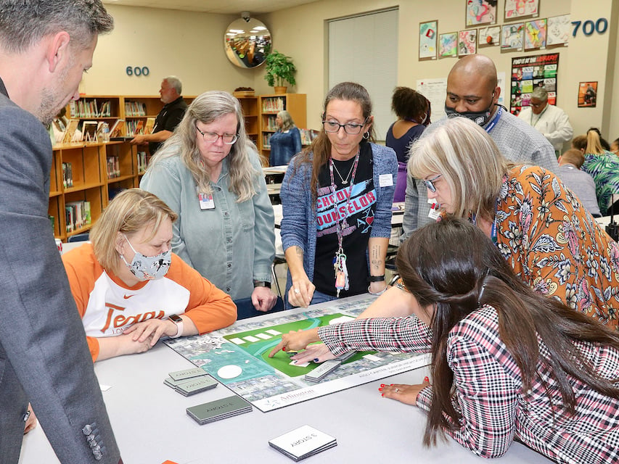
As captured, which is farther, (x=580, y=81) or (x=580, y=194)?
(x=580, y=81)

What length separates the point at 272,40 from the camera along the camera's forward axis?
10978 mm

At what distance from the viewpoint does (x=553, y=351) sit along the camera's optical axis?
119 centimetres

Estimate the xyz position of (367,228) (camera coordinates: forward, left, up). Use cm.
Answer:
(239, -24, 1)

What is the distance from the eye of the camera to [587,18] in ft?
20.3

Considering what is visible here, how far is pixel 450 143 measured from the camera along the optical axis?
5.34 ft

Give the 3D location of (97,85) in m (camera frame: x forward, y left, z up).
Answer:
(9.73, 3.65, 2.53)

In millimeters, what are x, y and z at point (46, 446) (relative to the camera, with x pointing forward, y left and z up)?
(1266, 590, -483)

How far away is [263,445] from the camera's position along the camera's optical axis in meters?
1.26

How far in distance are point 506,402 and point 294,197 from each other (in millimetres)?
1366

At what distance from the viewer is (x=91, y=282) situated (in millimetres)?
1758

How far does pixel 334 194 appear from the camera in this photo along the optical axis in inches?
92.2

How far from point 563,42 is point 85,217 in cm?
568

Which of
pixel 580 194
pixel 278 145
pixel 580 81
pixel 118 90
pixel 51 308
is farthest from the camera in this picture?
pixel 118 90

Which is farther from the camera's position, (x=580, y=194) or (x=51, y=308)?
(x=580, y=194)

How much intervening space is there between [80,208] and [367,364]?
5.07 m

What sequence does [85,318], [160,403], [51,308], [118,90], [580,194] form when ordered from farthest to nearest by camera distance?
[118,90] → [580,194] → [85,318] → [160,403] → [51,308]

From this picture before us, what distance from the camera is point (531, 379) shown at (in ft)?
3.88

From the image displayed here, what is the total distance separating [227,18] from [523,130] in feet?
31.9

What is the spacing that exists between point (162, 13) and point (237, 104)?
8.98m

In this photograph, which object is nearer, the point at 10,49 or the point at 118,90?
the point at 10,49

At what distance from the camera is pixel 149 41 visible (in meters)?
10.2

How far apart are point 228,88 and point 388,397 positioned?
34.7 ft
